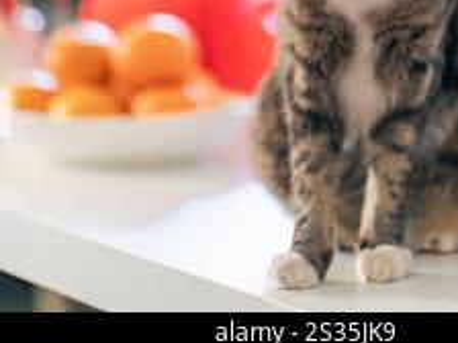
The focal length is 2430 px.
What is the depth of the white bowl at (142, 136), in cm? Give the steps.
Opposite edges: (6, 138), (246, 126)
True size ≈ 19.0 cm
Size in pixels = √((246 - 6)² + (138 - 126)²) = 240 px
Depth = focal length · true size / size in pixels = 2430 · 19.0 / 240 = 192.4 cm
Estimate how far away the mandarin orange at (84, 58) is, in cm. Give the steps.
Opposite edges: (43, 54), (112, 54)
True size ≈ 5.6 cm
Size in pixels = 112 - 43 = 69 px
Depth = focal length · true size / size in pixels = 2430 · 5.6 / 69 = 197.2 cm
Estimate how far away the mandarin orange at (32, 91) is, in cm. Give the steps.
Opposite edges: (7, 91), (56, 91)
True size ≈ 4.0 cm
Size in pixels = 56 - 7 = 49 px
Depth = focal length · true size / size in pixels = 2430 · 4.0 / 49 = 198.4 cm
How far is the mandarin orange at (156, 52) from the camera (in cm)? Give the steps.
Opposite edges: (113, 53), (199, 53)
True size ≈ 7.0 cm
Size in pixels = 199 - 113 = 86 px
Depth = focal length · true size / size in pixels = 2430 · 7.0 / 86 = 197.8 cm
